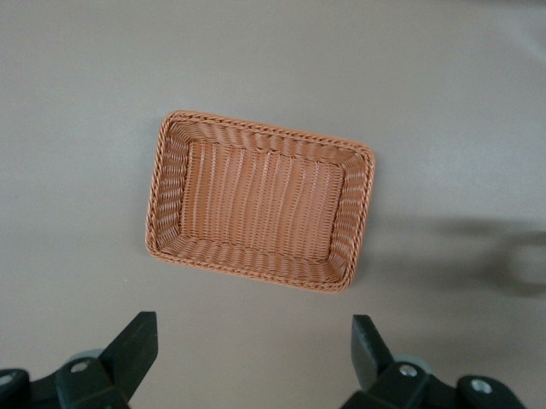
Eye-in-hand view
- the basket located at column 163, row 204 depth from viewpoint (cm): 55.2
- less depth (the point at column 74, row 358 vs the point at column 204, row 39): point at column 74, row 358
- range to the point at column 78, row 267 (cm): 60.9
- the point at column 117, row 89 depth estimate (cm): 57.9
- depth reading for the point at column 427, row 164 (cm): 57.3
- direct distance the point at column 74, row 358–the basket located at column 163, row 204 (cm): 46.1
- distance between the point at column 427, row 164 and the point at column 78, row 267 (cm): 66.0
